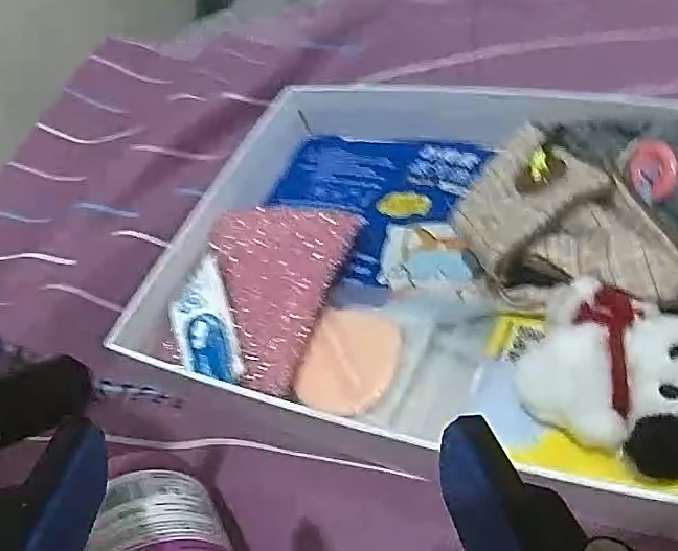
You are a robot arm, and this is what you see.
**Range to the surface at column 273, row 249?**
0.299 meters, roughly.

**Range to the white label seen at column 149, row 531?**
0.191 meters, roughly.

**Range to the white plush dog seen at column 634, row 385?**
0.180 meters, roughly.

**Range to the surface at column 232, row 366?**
0.266 meters, roughly.

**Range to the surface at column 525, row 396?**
0.205 meters, roughly.

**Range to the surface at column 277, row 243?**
0.301 meters, roughly.

